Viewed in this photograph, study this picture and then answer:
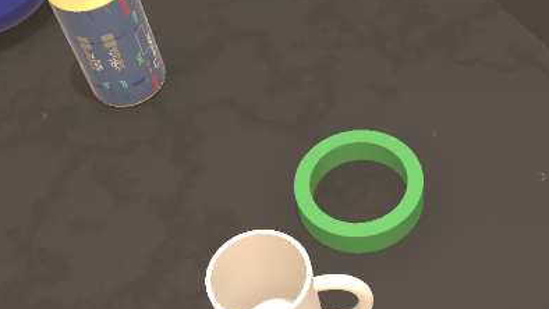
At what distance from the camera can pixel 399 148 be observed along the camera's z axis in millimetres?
691

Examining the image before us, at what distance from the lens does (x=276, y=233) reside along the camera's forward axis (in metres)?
0.576

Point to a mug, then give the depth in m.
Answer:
[268, 288], 0.638 m

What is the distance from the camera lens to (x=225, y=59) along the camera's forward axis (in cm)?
80.8

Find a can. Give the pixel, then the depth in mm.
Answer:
(106, 27), 712 mm

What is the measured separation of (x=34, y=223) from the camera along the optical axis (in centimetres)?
73.0
